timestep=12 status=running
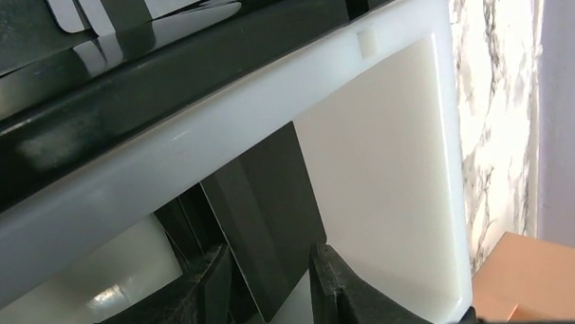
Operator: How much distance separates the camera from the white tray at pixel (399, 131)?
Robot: 129 mm
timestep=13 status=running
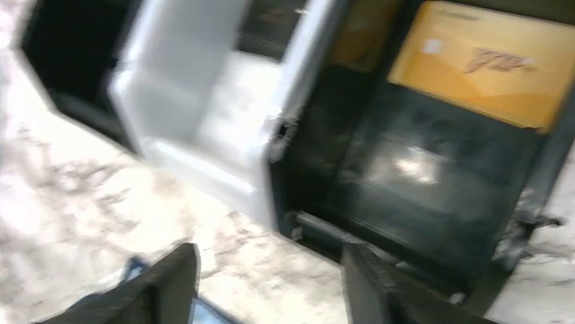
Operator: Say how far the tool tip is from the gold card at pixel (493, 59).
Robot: 174 mm
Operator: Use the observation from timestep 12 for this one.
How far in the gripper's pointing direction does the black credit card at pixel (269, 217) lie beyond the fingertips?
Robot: 20 mm
